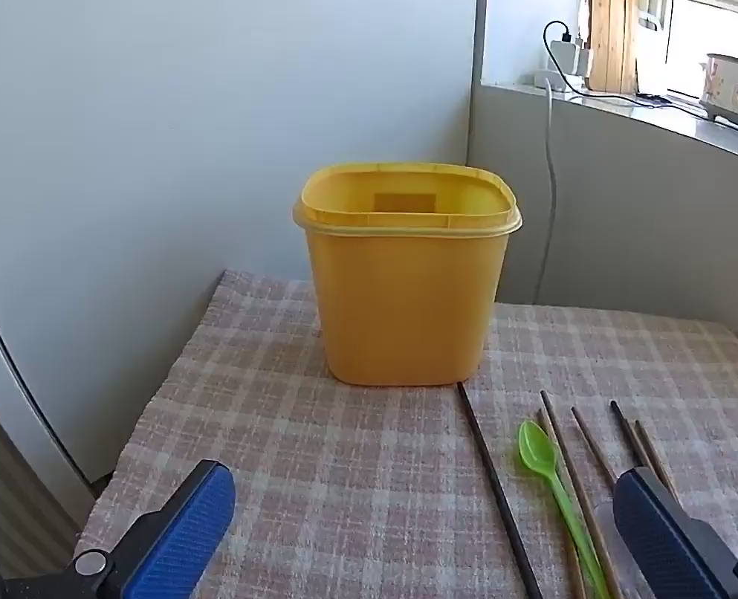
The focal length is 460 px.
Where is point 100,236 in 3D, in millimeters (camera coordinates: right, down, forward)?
(-233, -58, 347)

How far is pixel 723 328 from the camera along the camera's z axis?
39.1 cm

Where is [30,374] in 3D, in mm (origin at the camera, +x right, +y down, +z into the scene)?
(-314, 59, 334)

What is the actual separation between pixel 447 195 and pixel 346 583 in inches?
11.16

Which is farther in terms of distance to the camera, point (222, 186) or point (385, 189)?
point (222, 186)

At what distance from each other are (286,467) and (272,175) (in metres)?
0.290

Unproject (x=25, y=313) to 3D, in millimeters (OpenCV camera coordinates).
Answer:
(-299, 4, 316)

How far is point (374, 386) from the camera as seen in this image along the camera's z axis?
337 millimetres

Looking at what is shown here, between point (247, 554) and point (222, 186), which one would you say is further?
point (222, 186)

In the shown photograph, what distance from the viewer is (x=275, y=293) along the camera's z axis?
445 mm

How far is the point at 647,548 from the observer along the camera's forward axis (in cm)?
7.4

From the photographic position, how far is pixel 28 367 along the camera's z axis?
1.086 feet

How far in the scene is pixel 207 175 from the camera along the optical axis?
0.397 m

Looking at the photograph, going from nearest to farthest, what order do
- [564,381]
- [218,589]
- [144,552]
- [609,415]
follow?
[144,552] < [218,589] < [609,415] < [564,381]

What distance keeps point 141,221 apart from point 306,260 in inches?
7.83

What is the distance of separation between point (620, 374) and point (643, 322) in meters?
0.099

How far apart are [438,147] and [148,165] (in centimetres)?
37.5

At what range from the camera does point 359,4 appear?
0.411m

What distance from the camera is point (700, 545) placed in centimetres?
5.9

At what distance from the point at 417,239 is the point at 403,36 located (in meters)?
0.340

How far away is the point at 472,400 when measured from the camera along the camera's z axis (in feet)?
1.057

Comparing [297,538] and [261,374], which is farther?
[261,374]

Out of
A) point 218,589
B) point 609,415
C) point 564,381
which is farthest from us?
point 564,381
